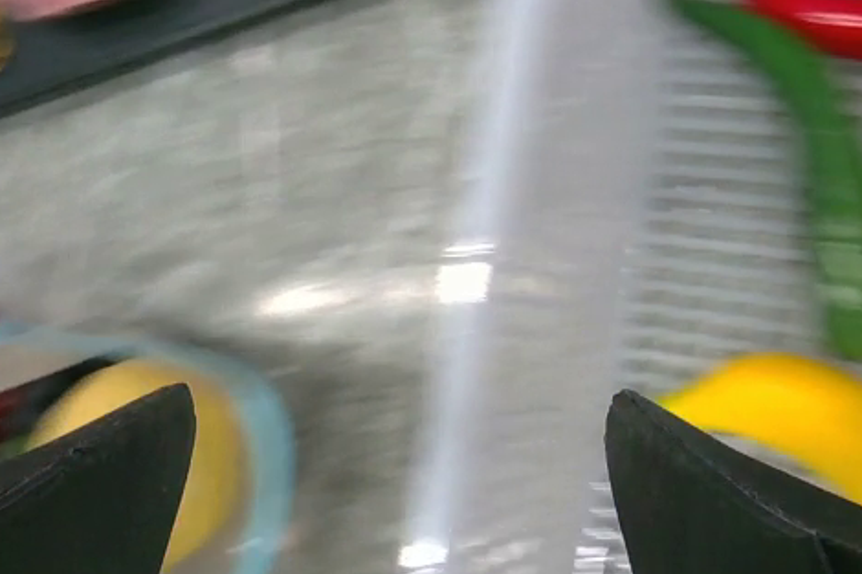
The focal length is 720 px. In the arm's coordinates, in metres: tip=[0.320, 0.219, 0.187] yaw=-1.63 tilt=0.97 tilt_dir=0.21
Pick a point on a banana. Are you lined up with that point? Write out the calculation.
Banana: pixel (798, 406)
Spot straight below the gripper: (561, 379)
Error right in the picture ≈ 0.089 m
Error up in the picture ≈ -0.008 m
Picture right, in the arm's axes = (cos(yaw), sin(yaw)) = (cos(-1.63), sin(-1.63)) = (-0.059, -0.998)
Picture up, in the arm's axes = (-sin(yaw), cos(yaw)) = (0.998, -0.059)
Move = error right * picture right + error up * picture up = 0.089 * (-0.059, -0.998) + (-0.008) * (0.998, -0.059) = (-0.013, -0.088) m
New position = tip + move = (0.320, 0.219) + (-0.013, -0.088) = (0.307, 0.131) m
Length of the move = sqrt((-0.013)^2 + (-0.088)^2) = 0.089 m
Lined up (within 0.02 m)? 0.089 >= 0.02, so no
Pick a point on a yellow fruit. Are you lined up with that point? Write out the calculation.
Yellow fruit: pixel (215, 464)
Spot straight below the gripper: (561, 379)
Error right in the picture ≈ -0.118 m
Error up in the picture ≈ -0.032 m
Picture right, in the arm's axes = (cos(yaw), sin(yaw)) = (cos(-1.63), sin(-1.63)) = (-0.059, -0.998)
Picture up, in the arm's axes = (-sin(yaw), cos(yaw)) = (0.998, -0.059)
Move = error right * picture right + error up * picture up = -0.118 * (-0.059, -0.998) + (-0.032) * (0.998, -0.059) = (-0.025, 0.120) m
New position = tip + move = (0.320, 0.219) + (-0.025, 0.120) = (0.295, 0.339) m
Length of the move = sqrt((-0.025)^2 + 0.120^2) = 0.123 m
Lined up (within 0.02 m)? 0.123 >= 0.02, so no
